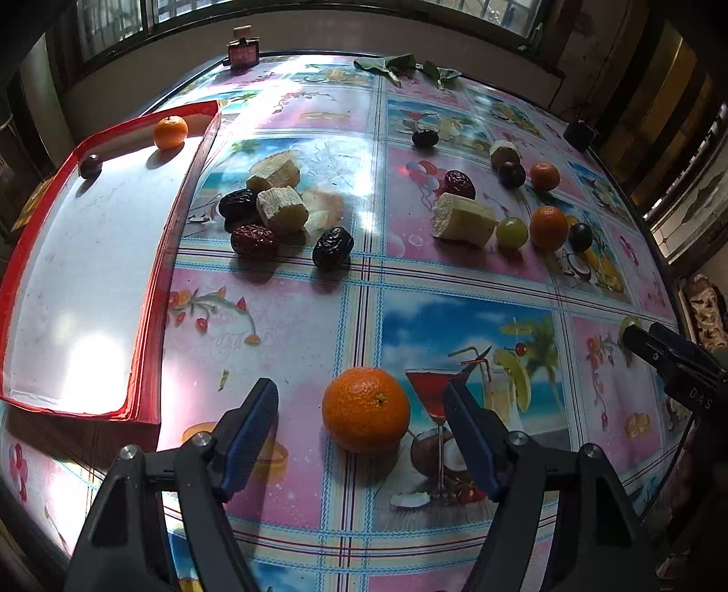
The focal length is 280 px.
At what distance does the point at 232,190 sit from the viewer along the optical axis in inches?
7.19

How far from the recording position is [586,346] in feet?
0.522

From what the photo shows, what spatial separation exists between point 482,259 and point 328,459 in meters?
0.155

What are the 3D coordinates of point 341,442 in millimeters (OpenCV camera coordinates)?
(-7, 53, 101)

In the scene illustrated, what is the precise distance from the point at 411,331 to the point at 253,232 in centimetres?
10.3

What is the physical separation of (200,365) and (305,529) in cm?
9.5

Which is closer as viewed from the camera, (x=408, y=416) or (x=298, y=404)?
(x=408, y=416)

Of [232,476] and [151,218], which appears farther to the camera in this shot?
[151,218]

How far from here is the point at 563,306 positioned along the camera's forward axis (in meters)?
0.171

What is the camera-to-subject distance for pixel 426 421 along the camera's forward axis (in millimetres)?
127

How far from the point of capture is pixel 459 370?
14.1 cm

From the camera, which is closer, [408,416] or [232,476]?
[232,476]

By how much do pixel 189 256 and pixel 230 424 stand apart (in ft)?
0.399

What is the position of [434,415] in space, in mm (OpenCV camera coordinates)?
(37, 54, 129)

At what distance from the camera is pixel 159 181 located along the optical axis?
176 millimetres

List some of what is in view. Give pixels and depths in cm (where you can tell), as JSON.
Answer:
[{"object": "red-rimmed tray", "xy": [150, 291], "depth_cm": 11.0}, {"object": "small dark bottle", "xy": [243, 49]}, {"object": "dark plum", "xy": [90, 164]}, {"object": "orange", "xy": [366, 410], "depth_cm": 9.8}]

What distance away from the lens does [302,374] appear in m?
0.132

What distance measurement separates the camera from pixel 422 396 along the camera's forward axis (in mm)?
133
